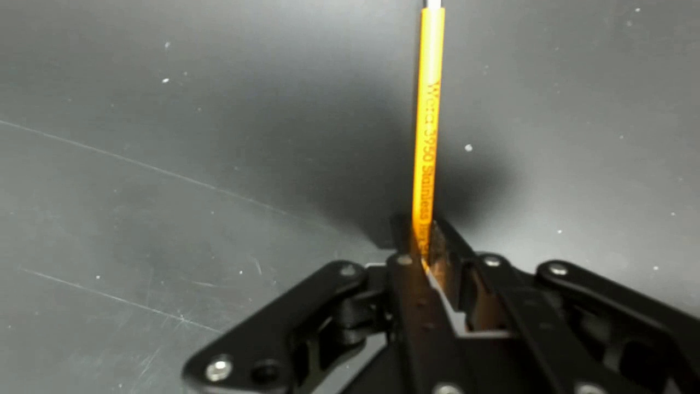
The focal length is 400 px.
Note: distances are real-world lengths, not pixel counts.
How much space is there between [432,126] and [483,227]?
0.051 metres

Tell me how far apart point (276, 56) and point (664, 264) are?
7.36 inches

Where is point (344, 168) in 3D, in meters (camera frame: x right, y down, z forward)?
(-0.003, -0.012, 0.165)

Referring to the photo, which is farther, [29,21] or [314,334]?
[29,21]

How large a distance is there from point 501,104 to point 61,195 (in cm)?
18.6

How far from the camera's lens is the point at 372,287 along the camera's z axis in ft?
0.400

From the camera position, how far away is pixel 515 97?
15.5 centimetres

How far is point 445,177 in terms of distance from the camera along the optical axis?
166 millimetres

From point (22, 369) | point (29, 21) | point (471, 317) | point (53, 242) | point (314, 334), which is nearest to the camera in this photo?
point (314, 334)

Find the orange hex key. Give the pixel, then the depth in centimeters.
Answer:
(428, 137), 15.7 centimeters

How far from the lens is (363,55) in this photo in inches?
5.96

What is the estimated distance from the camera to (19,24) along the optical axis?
0.150 metres

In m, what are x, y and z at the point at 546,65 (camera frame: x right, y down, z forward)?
(0.073, -0.050, 0.151)

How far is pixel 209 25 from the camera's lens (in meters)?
0.149

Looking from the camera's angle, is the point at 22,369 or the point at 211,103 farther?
the point at 22,369

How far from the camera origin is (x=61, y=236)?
177 mm

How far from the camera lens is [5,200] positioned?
6.79 inches

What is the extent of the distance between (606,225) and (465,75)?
3.52 inches
